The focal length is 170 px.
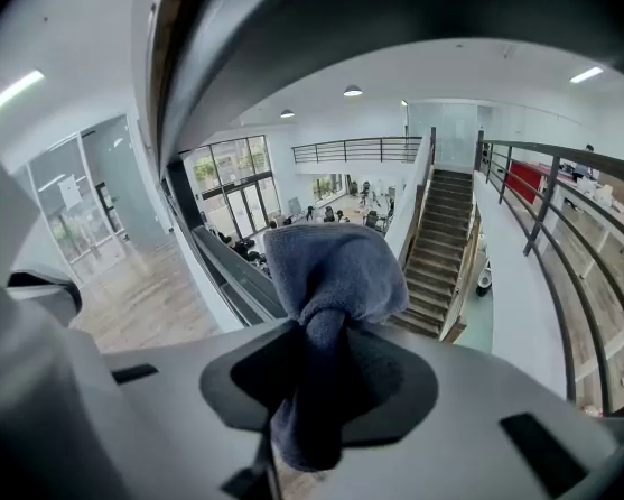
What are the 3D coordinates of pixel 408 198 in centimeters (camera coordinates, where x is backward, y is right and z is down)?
(-287.0, 184.9, -96.1)

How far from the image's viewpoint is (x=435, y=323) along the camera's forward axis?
2953 mm

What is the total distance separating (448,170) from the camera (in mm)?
3893

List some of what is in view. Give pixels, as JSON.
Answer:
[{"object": "soft blue-grey cloth", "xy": [334, 274]}]

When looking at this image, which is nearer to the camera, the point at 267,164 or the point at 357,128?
the point at 357,128

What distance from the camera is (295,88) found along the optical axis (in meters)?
4.48

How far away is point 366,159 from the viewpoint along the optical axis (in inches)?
223.01

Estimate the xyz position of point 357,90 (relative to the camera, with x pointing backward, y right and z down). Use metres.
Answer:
(-3.302, 1.200, -4.239)

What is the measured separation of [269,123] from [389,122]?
4.97m

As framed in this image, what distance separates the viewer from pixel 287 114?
5.22 metres

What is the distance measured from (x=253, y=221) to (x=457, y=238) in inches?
315.99

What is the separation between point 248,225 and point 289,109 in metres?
5.57

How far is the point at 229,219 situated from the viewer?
23.477 ft

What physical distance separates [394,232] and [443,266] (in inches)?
73.18

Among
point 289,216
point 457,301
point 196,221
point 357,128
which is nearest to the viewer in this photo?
point 196,221

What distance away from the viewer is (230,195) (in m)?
6.83

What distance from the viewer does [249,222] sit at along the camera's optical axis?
310.41 inches

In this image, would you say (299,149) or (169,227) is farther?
(299,149)
